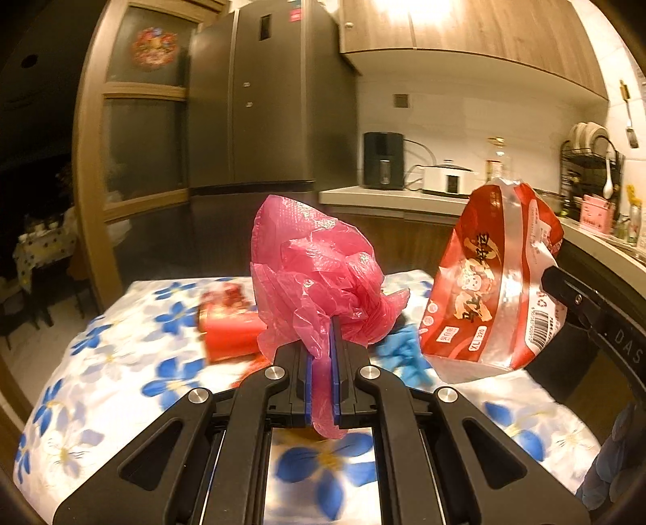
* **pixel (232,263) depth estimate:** 116 cm
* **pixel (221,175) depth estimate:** 102 cm
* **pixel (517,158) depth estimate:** 101 cm
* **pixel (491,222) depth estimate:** 15 cm
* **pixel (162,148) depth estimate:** 104 cm
